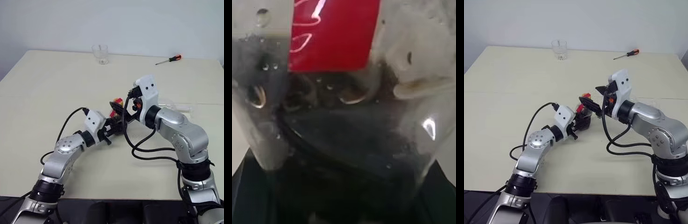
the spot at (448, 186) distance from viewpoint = 7.1 cm
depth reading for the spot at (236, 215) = 6.0 cm
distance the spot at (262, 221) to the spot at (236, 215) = 0.5 cm
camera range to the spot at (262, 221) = 5.9 cm
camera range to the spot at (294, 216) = 6.5 cm
